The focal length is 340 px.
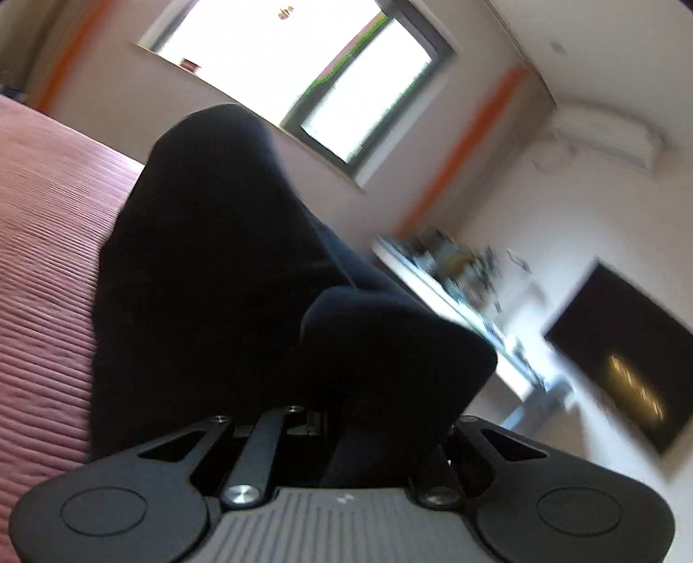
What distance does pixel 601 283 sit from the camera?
4.438 feet

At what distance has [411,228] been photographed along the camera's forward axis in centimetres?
208.3

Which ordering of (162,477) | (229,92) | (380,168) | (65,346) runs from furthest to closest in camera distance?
1. (380,168)
2. (229,92)
3. (65,346)
4. (162,477)

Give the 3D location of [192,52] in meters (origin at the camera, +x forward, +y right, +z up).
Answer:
(1.278, -0.743, 1.155)

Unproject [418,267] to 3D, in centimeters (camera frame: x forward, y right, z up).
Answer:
(184.7, 39.3, 8.1)

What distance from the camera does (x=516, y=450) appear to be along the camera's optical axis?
0.241ft

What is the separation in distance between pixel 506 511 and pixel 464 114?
2.30 meters

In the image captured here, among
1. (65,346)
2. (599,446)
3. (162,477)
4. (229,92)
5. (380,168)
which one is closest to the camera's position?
(162,477)

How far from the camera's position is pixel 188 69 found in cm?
129.1

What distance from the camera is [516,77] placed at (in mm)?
1805

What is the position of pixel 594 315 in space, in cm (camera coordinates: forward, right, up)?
(133.0, 120.0, -12.9)

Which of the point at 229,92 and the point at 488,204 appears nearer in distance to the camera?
the point at 229,92

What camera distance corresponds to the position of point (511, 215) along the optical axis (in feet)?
6.28

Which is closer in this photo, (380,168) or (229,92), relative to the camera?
(229,92)

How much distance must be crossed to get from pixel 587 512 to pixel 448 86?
223.9 cm

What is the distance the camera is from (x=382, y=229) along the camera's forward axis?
206.8 cm

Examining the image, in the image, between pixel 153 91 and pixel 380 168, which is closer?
pixel 153 91

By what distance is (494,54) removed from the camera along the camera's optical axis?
5.787 feet

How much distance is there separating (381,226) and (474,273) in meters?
0.62

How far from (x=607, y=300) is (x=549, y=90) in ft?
5.33

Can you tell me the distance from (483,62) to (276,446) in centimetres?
244.2

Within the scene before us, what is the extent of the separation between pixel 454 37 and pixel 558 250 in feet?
4.69

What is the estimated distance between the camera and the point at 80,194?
0.49 metres
